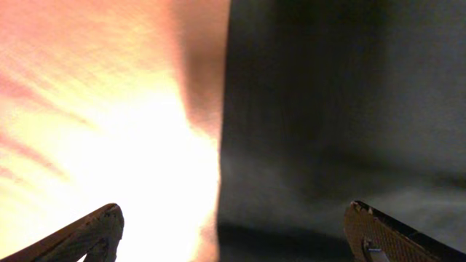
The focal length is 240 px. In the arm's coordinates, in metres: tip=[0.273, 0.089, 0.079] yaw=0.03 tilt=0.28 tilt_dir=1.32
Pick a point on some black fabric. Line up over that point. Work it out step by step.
Black fabric: pixel (345, 117)
Going straight down, the gripper lands at: (224, 151)
Gap right in the picture ≈ 0.097 m
Gap up in the picture ≈ 0.028 m
Picture right, in the arm's axes = (cos(yaw), sin(yaw)) = (cos(0.03), sin(0.03)) = (1.000, 0.030)
Picture up, in the arm's axes = (-sin(yaw), cos(yaw)) = (-0.030, 1.000)
Move = gap right × picture right + gap up × picture up = 0.097 × (1.000, 0.030) + 0.028 × (-0.030, 1.000) = (0.096, 0.031) m
Goal = tip + move = (0.273, 0.089) + (0.096, 0.031) = (0.369, 0.120) m
Distance to move = √(0.096² + 0.031²) = 0.101 m
Lined up before the move (within 0.02 m)? 0.101 ≥ 0.02, so no
